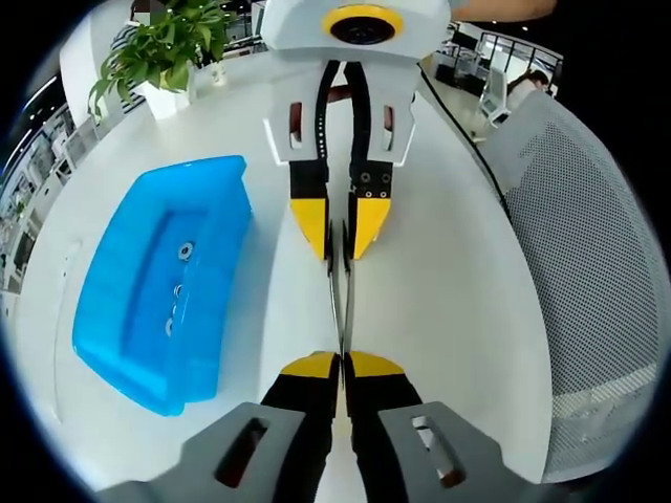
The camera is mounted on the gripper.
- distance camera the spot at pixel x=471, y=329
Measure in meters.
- approximately 0.131m
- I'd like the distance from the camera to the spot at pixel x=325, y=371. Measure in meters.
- approximately 0.087m
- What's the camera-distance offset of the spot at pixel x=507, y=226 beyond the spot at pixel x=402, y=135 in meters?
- approximately 0.079m
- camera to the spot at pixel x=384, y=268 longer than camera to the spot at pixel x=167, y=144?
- nope
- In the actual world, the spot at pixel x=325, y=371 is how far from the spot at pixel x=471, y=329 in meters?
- approximately 0.109m
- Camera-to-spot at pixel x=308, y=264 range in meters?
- approximately 0.154m
